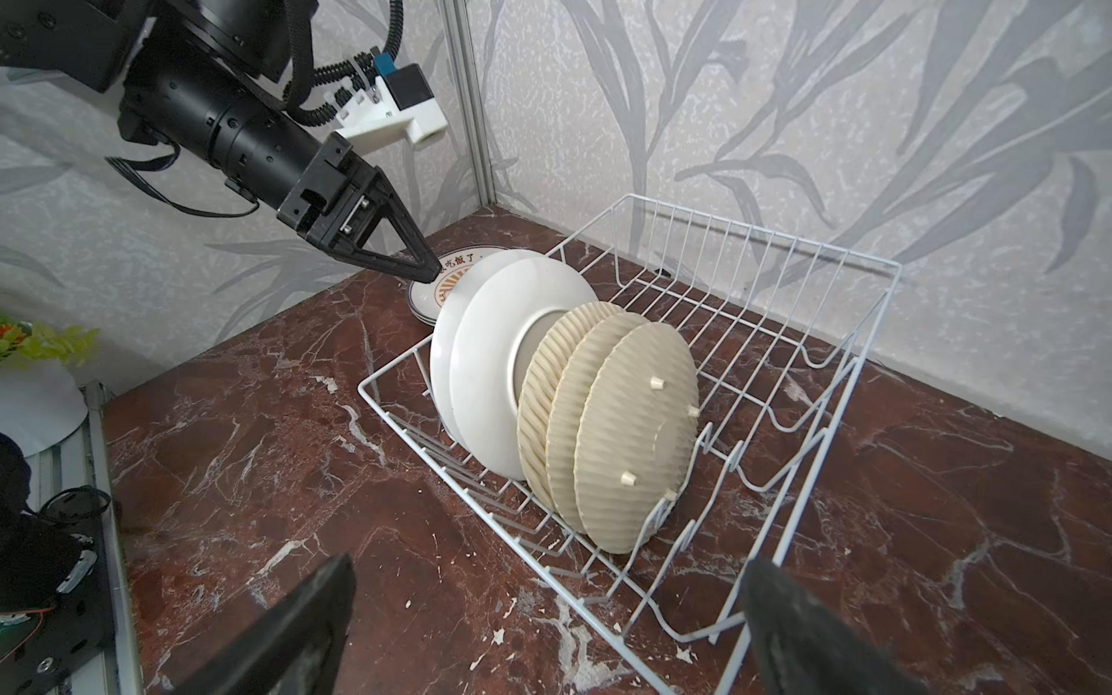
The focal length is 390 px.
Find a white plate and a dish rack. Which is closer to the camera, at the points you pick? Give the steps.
White plate: at (538, 288), depth: about 35.2 cm
Dish rack: at (778, 341), depth: about 50.8 cm
Comparison: 35.2 < 50.8
Closer to the camera: white plate
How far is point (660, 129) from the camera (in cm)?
56.0
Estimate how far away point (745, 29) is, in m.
0.436
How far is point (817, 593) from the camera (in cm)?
31.6
